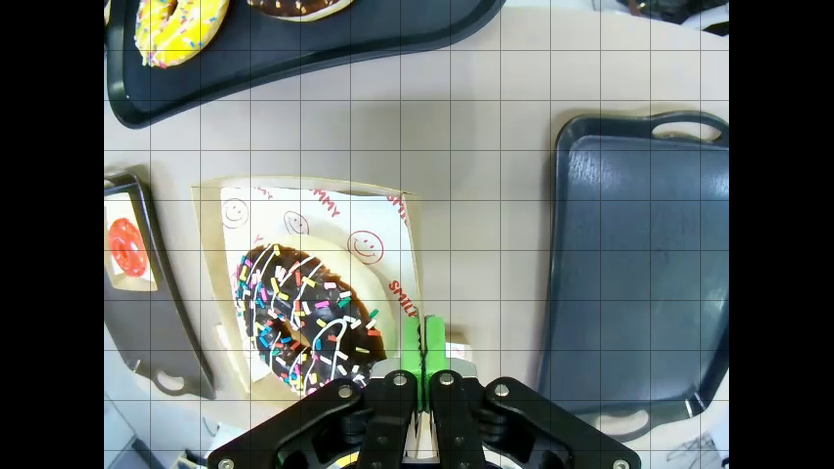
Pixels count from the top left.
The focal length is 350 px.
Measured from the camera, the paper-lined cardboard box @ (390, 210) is 13.9 centimeters away.
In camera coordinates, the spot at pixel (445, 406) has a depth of 8.9 centimeters.
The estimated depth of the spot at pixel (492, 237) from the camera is 33.2 centimeters.
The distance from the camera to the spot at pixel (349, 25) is 27.3 centimeters.
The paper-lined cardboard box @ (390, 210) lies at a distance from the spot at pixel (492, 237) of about 20.9 centimeters.
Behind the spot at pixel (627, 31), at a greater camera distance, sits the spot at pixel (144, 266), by 15.0 centimeters.
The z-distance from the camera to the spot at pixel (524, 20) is 25.3 centimeters.
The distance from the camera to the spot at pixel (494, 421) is 9.2 centimeters.
